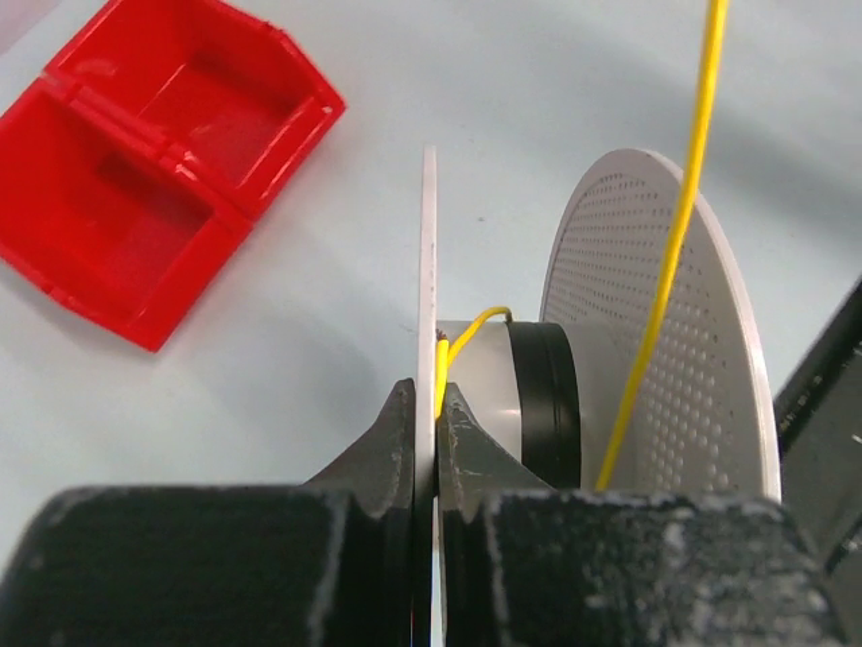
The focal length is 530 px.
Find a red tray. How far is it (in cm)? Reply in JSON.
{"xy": [156, 138], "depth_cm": 35.9}
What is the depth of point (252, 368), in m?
0.397
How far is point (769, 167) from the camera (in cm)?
41.1
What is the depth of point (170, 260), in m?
0.420
